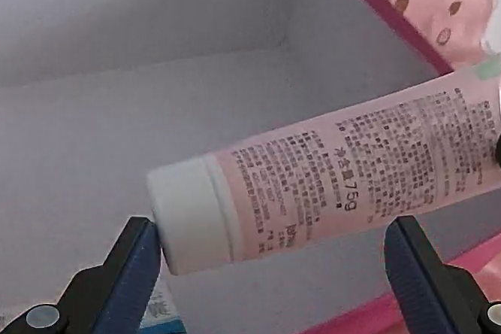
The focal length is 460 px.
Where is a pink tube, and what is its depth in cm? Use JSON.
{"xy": [411, 152], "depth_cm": 13.8}
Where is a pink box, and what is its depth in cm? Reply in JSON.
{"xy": [18, 90], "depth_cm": 29.1}
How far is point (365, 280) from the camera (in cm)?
24.9
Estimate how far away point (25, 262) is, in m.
0.209
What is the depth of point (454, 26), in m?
0.476
